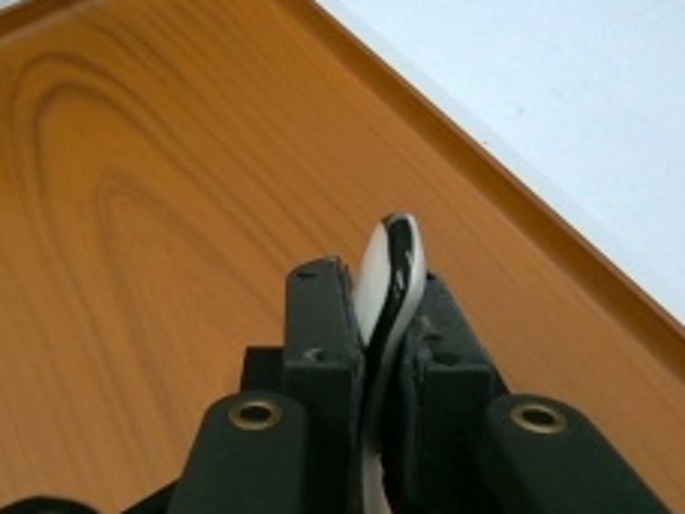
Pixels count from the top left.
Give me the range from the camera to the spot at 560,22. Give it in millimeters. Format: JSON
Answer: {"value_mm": 296}
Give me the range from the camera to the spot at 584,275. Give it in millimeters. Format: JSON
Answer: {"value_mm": 218}
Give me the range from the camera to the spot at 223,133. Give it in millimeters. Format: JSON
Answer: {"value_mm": 267}
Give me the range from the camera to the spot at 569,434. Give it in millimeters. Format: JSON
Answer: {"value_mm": 67}
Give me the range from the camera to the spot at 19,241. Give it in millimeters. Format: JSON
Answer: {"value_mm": 244}
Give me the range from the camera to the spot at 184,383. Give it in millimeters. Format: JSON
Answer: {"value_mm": 208}
